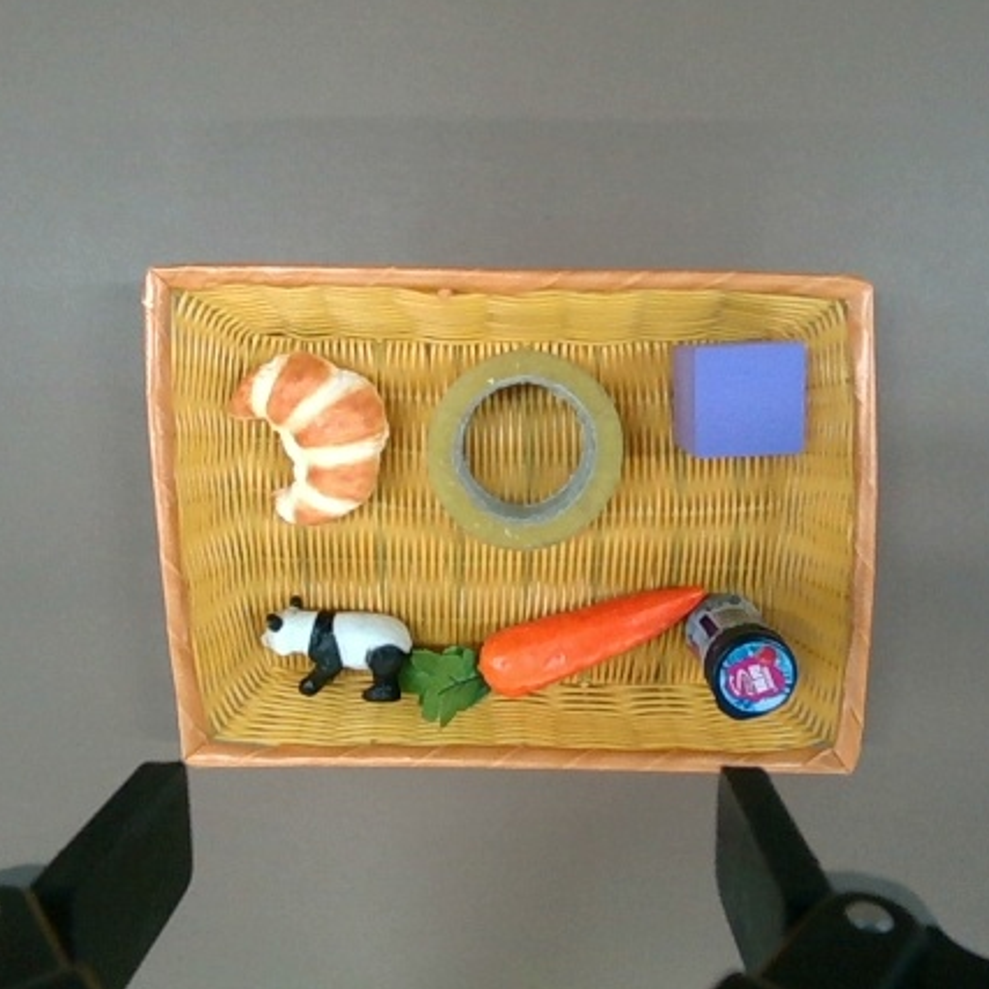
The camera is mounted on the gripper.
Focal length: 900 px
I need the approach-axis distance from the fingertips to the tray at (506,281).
~332 millimetres

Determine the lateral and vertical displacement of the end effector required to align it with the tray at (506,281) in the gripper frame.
8 millimetres to the right, then 140 millimetres up

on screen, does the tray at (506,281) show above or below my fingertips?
above

